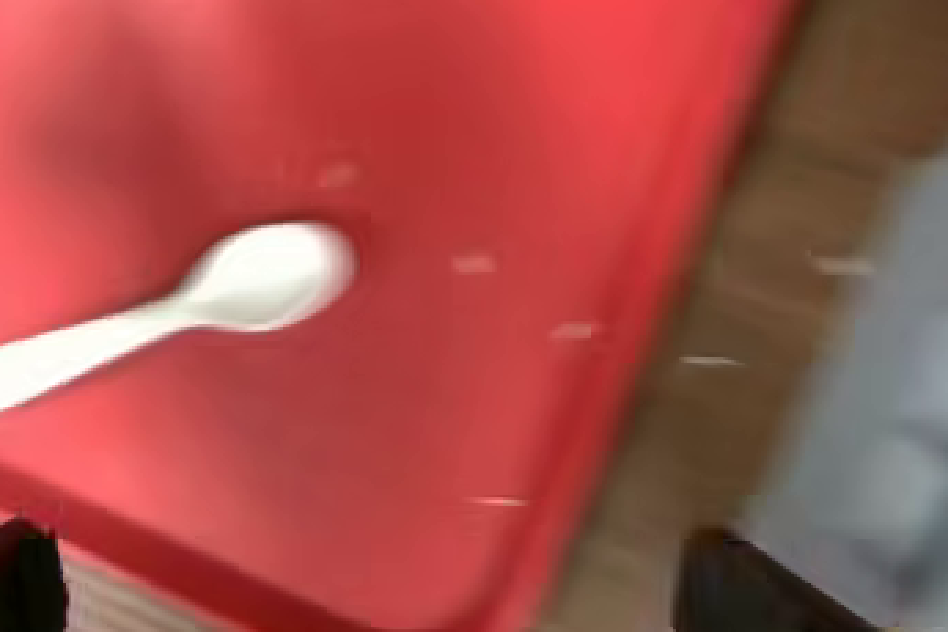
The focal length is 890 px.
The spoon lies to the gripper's left.
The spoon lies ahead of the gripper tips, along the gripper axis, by 7 in.
